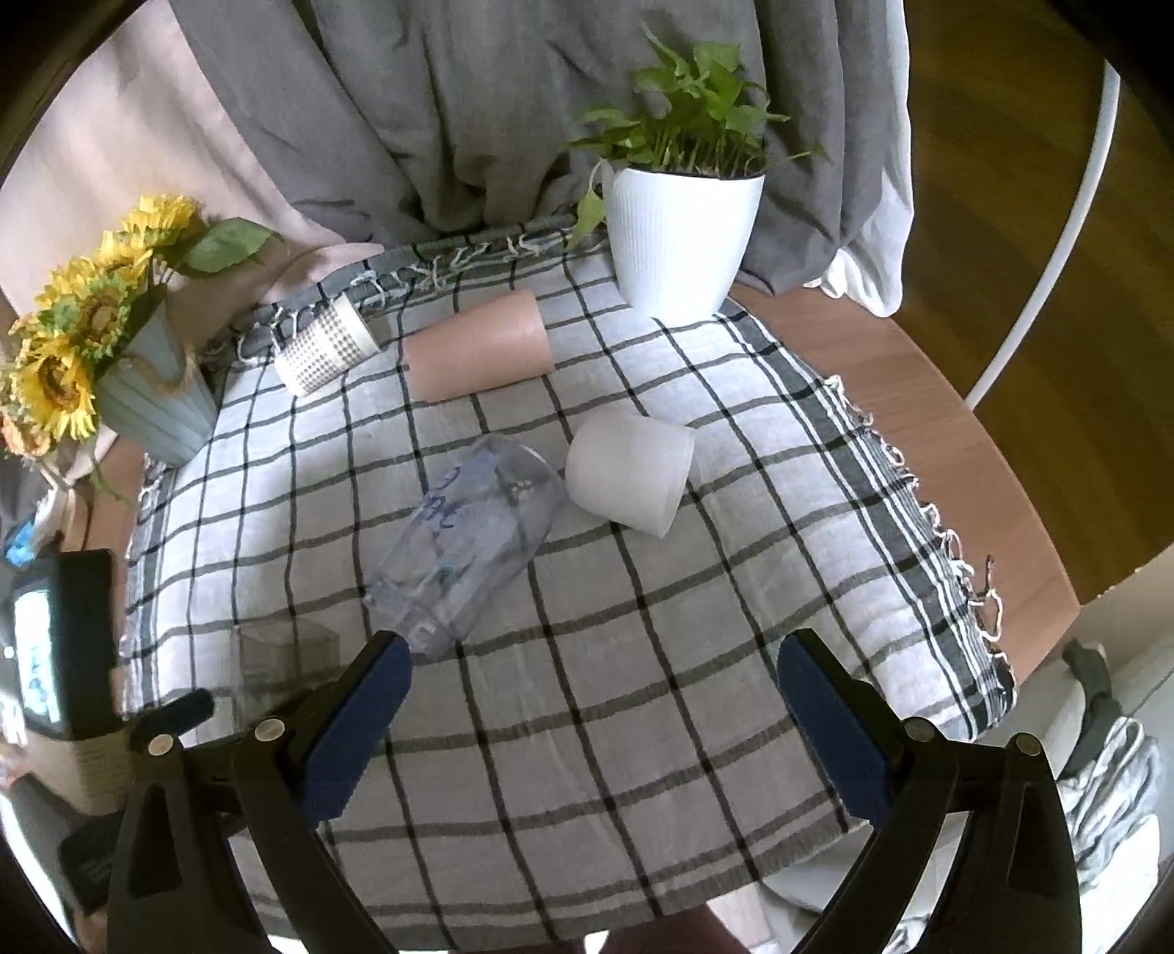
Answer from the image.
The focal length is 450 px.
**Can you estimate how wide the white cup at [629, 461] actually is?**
0.067 m

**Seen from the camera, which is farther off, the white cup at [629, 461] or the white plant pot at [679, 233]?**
the white plant pot

